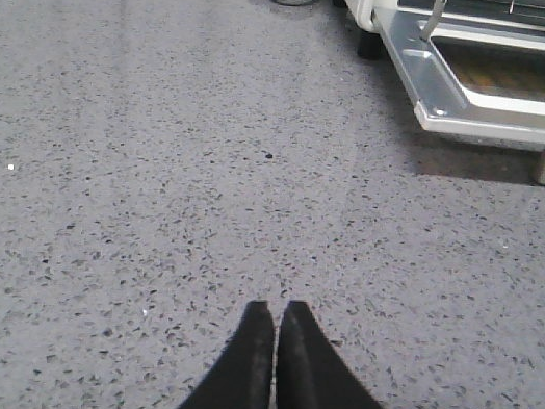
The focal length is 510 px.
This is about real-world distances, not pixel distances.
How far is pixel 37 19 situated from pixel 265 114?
194 mm

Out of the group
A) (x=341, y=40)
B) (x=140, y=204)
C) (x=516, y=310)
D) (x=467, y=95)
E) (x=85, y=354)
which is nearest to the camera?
(x=85, y=354)

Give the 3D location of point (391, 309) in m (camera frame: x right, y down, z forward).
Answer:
(0.043, 0.038, 0.186)

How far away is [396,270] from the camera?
204 millimetres

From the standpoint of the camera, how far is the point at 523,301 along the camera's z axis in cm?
19.9

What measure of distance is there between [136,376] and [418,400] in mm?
85

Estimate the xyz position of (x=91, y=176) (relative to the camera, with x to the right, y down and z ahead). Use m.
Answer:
(-0.080, -0.012, 0.227)

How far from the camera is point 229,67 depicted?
0.348 meters

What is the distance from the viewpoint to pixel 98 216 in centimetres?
20.6

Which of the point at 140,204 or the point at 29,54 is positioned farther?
the point at 29,54

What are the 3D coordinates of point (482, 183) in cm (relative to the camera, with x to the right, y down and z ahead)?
(10.9, -1.1, 26.6)

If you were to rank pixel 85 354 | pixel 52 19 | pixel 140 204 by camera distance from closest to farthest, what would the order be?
pixel 85 354 → pixel 140 204 → pixel 52 19

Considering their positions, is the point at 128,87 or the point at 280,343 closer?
the point at 280,343

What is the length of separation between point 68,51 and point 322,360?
1.007 feet

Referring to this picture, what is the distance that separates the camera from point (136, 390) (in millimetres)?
149

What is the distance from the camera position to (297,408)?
74mm

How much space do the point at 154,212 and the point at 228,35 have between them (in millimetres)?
229

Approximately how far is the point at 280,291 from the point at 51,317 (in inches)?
2.98

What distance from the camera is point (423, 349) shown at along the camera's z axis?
0.569 ft

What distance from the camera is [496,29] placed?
14.11 inches

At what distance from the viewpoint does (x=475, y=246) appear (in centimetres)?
22.2

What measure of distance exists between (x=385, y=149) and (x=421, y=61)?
0.198 ft

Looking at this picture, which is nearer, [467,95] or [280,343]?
[280,343]
